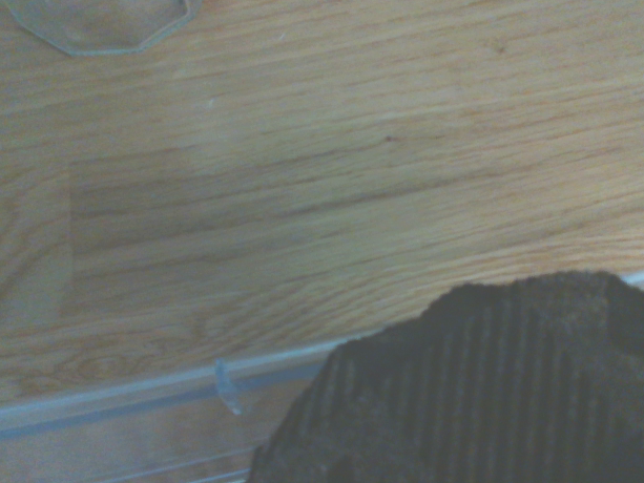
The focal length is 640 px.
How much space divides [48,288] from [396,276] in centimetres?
10.3

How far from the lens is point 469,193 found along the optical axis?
0.660 feet

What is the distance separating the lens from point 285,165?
0.203 meters

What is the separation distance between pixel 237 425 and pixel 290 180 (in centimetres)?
7.6

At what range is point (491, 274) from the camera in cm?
19.3

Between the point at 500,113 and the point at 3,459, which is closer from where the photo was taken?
the point at 3,459

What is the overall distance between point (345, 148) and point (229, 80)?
46mm

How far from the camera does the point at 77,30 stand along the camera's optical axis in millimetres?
216

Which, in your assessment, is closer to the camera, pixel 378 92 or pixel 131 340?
pixel 131 340

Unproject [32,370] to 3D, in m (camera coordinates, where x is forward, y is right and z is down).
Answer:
(0.181, -0.082, 0.036)

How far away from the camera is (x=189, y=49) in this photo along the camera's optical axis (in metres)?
0.216

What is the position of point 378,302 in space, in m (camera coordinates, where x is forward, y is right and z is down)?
(0.189, 0.017, 0.018)

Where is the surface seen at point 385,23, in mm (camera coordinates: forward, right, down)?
(220, 22, -75)

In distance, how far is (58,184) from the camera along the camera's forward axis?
200 mm

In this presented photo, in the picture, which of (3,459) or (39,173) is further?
(39,173)

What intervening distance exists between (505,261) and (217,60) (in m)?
0.115

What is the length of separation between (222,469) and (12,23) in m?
0.163

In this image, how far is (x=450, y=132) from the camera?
0.208m

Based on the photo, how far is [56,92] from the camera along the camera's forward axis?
210 mm

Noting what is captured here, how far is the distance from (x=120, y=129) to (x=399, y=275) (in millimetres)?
101

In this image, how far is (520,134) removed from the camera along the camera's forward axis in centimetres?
20.8
